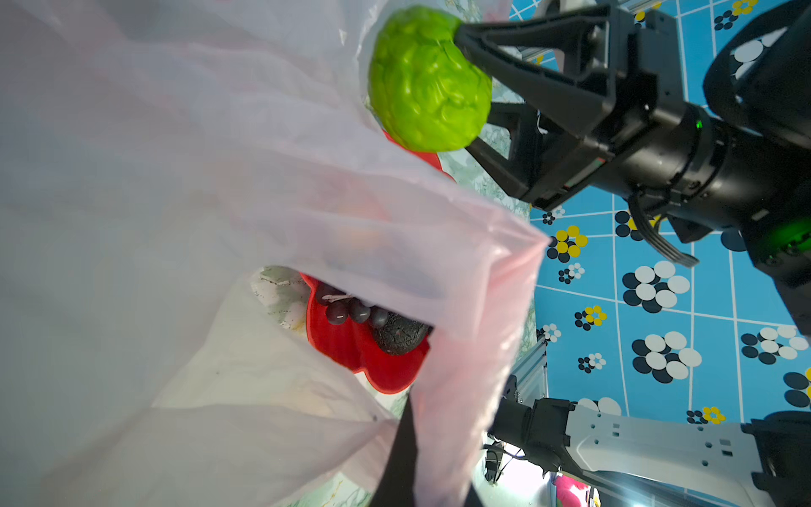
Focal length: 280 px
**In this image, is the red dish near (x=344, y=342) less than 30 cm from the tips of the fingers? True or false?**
True

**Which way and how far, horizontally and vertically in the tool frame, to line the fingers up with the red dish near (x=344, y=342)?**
6.8 cm left and 10.9 cm down

